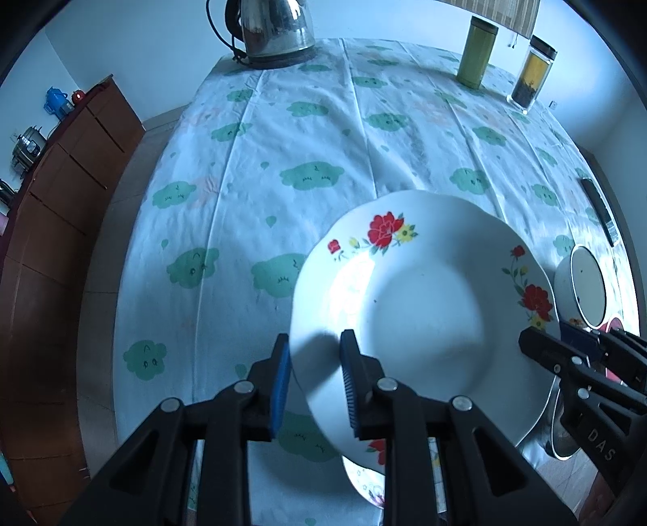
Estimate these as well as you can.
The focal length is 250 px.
**Find the depth of pixel (256, 242). Measure in centimeters. Roughly is fine. Answer in JSON.**
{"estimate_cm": 24}

**Does the camera see pixel (319, 193) at a greater distance than pixel (124, 206)? Answer in JSON.**
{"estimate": false}

**Depth estimate for pixel (440, 134), please. Measure in centimeters. Roughly is fine. Answer in JSON.**
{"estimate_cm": 28}

**Estimate the distance from the camera to pixel (367, 119). Measure in centimeters. Roughly is fine. Answer in JSON.**
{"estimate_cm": 30}

**is the camera less than 20 cm away from pixel (464, 357)
Answer in JSON.**
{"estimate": true}

**Need depth of pixel (228, 355) from the camera. Measure in centimeters. Roughly is fine. Answer in JSON.**
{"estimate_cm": 21}

